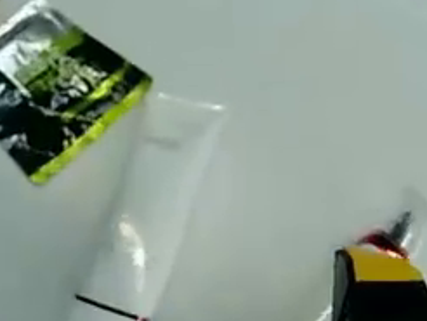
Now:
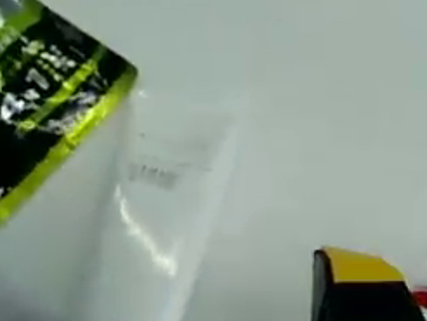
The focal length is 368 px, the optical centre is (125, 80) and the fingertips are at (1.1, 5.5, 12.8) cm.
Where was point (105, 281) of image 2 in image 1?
[123, 218]
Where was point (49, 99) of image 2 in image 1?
[87, 97]
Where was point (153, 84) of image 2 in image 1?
[163, 90]
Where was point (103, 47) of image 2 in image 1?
[127, 63]
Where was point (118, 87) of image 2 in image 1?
[138, 90]
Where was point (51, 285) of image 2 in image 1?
[79, 226]
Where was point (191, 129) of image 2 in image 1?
[193, 116]
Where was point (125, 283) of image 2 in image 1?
[138, 219]
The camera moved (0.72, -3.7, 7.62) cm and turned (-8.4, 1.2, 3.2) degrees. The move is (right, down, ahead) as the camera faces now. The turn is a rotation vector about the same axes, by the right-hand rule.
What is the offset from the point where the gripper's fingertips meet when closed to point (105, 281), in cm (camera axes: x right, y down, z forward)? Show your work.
Match in image 1: (123, 218)
Lens distortion: too large to triangulate
Estimated depth ≈ 14.5 cm
Right of the camera ≈ -0.9 cm
Down from the camera ≈ 8.9 cm
Offset = (right, down, depth) − fingertips = (-0.9, 8.9, 14.5) − (1.1, 5.5, 12.8) = (-2.0, 3.4, 1.7) cm
Between the fingers? no
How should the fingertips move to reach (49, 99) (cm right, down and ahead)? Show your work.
Match in image 1: (87, 97)
Lens distortion: small
Without the rotation = (87, 97) rotated by (8.4, -1.2, -3.2) degrees = (79, 45)
Shift in y = 45 − 99 = -54 px
Pixels from centre = 45 − 80 = -35 px
Depth = (focal length × move down − pixels from centre × move ahead) ÷ shift = (368 × (-3.7) − (-35) × 7.62) ÷ (-54) = (-1361.6 − (-266.7)) ÷ (-54) = -1094.9 ÷ (-54) = 20.3 cm
Right of the camera = (x − centre x) × depth ÷ focal length = (49 − 125) × 20.3 ÷ 368 = -4.2 cm
Down from the camera = (y − centre y) × depth ÷ focal length = (99 − 80) × 20.3 ÷ 368 = 1.0 cm
Offset = (right, down, depth) − fingertips = (-4.2, 1.0, 20.3) − (1.1, 5.5, 12.8) = (-5.3, -4.5, 7.5) cm
Between the fingers? no
